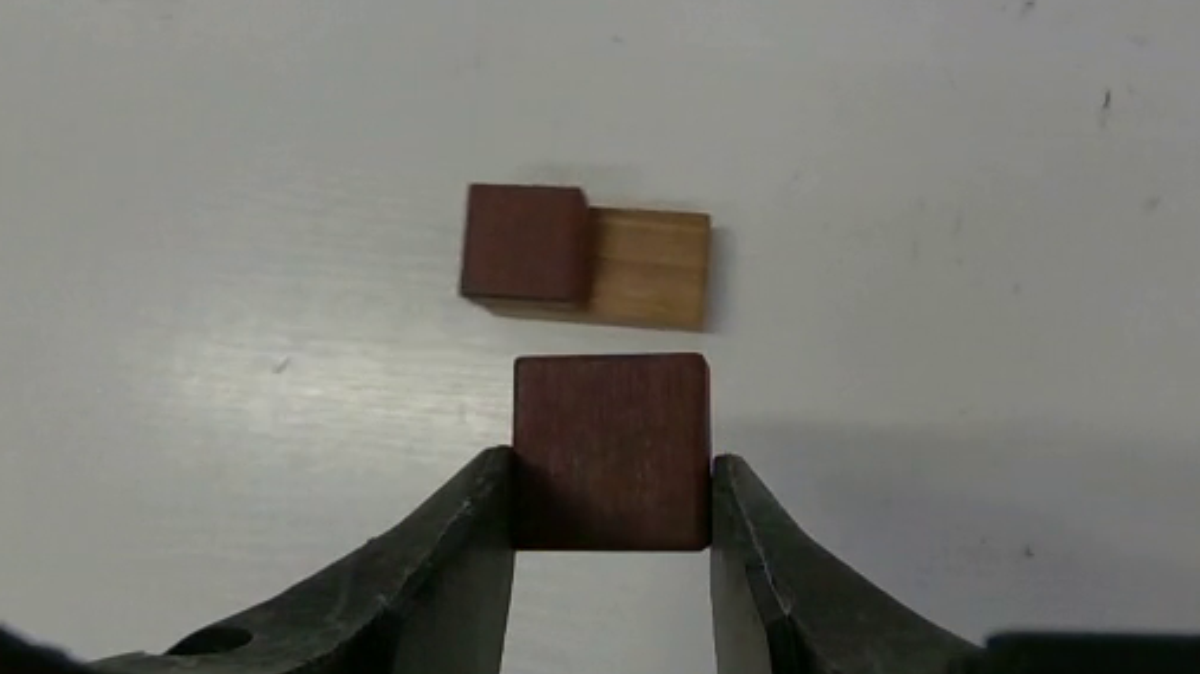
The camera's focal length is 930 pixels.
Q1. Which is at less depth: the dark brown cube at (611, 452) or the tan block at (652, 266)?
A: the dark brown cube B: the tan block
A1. A

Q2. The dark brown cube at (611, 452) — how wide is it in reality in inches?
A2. 1.2 inches

